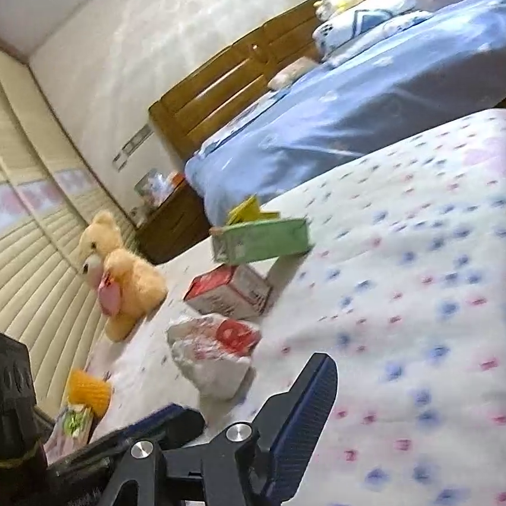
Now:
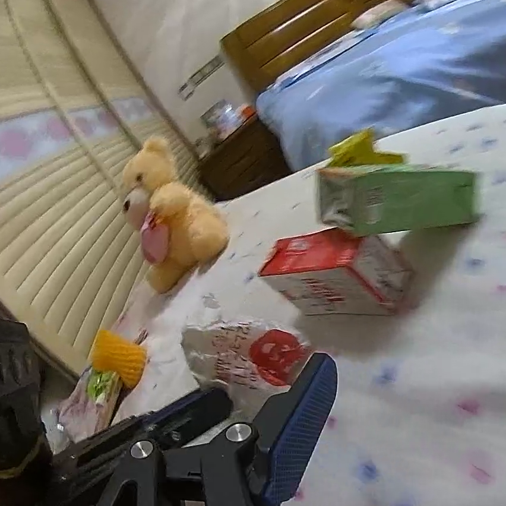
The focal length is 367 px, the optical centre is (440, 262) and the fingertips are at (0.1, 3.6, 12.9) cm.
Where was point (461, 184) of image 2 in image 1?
[296, 227]
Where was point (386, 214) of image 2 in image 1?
[248, 250]
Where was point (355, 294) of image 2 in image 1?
[238, 304]
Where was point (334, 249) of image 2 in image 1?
[222, 276]
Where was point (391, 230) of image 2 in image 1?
[253, 260]
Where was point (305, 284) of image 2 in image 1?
[211, 302]
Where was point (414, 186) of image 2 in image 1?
[263, 232]
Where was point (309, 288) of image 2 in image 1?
[213, 305]
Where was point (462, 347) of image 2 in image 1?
[289, 321]
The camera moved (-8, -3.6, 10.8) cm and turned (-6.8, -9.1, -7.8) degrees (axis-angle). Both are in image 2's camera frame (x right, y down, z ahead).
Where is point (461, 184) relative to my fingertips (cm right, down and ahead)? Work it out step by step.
In image 1: (296, 227)
Lens distortion: too large to triangulate
Depth ≈ 19.7 cm
Right of the camera = (x - centre x) * depth / focal length = (461 - 440) * 19.7 / 367 = 1.1 cm
Down from the camera = (y - centre y) * depth / focal length = (184 - 262) * 19.7 / 367 = -4.2 cm
From the fingertips = (right, down, depth) - fingertips = (1.1, -4.2, 19.7) - (0.1, 3.6, 12.9) = (1.0, -7.8, 6.8) cm
Between the fingers? no
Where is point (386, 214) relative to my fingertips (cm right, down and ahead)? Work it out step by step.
In image 1: (248, 250)
Lens distortion: too large to triangulate
Depth ≈ 17.2 cm
Right of the camera = (x - centre x) * depth / focal length = (386 - 440) * 17.2 / 367 = -2.5 cm
Down from the camera = (y - centre y) * depth / focal length = (214 - 262) * 17.2 / 367 = -2.2 cm
From the fingertips = (right, down, depth) - fingertips = (-2.5, -2.2, 17.2) - (0.1, 3.6, 12.9) = (-2.6, -5.8, 4.3) cm
Between the fingers? no
